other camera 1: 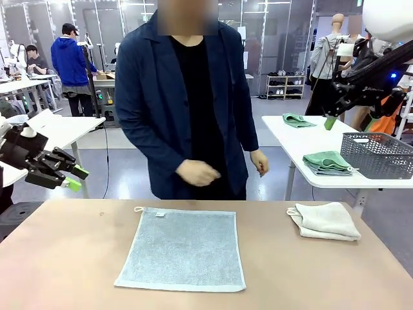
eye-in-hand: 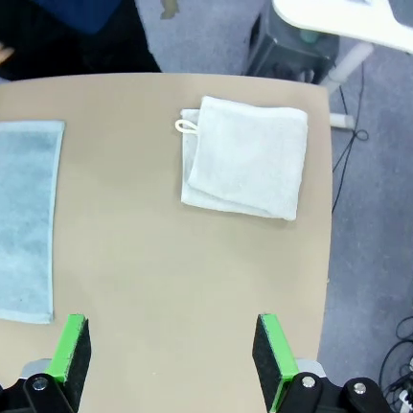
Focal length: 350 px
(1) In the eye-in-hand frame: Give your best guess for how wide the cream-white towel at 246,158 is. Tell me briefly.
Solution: Best guess: 7.4in.
